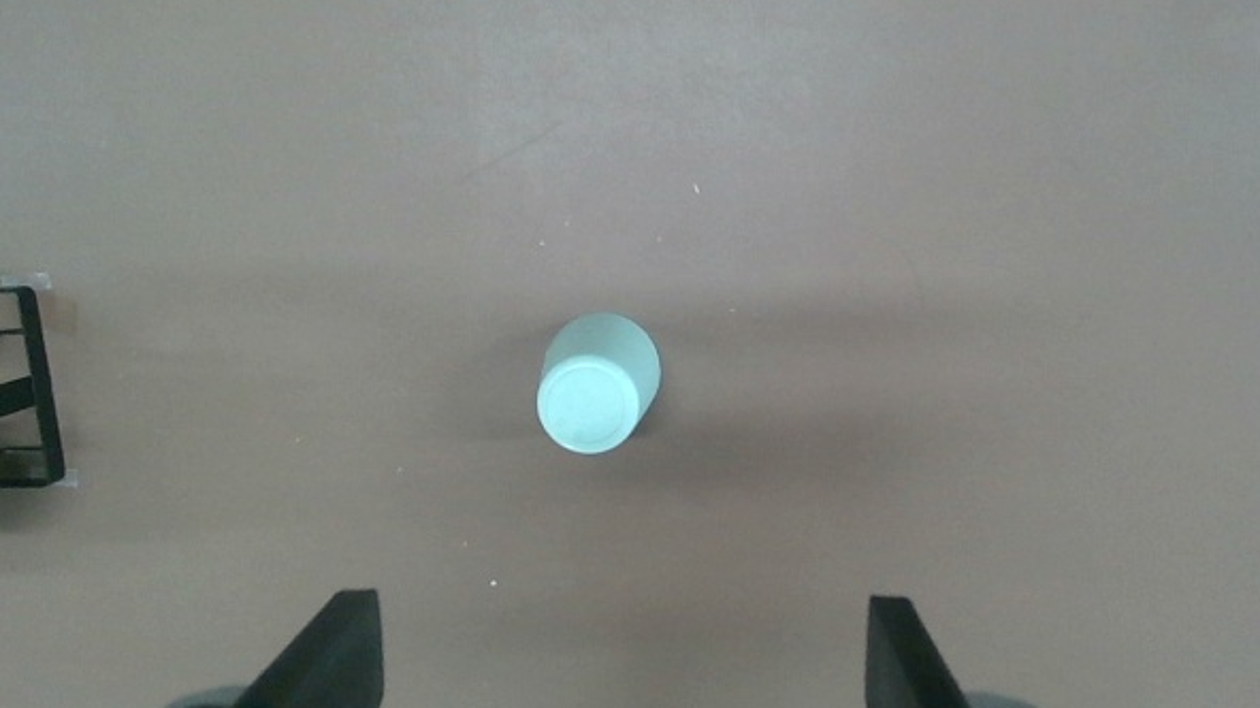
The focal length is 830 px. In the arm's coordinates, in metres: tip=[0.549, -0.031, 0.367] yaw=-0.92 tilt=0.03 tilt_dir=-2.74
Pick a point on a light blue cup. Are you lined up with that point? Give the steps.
Light blue cup: pixel (600, 380)
Going straight down, the gripper lands at: (669, 326)
Error right in the picture ≈ -0.035 m
Error up in the picture ≈ -0.016 m
Picture right, in the arm's axes = (cos(yaw), sin(yaw)) = (cos(-0.92), sin(-0.92)) = (0.606, -0.796)
Picture up, in the arm's axes = (-sin(yaw), cos(yaw)) = (0.796, 0.606)
Move = error right · picture right + error up · picture up = -0.035 · (0.606, -0.796) + (-0.016) · (0.796, 0.606) = (-0.034, 0.018) m
New position = tip + move = (0.549, -0.031) + (-0.034, 0.018) = (0.515, -0.013) m
Distance to move = √((-0.034)² + 0.018²) = 0.038 m
Lined up (within 0.02 m)? 0.038 ≥ 0.02, so no
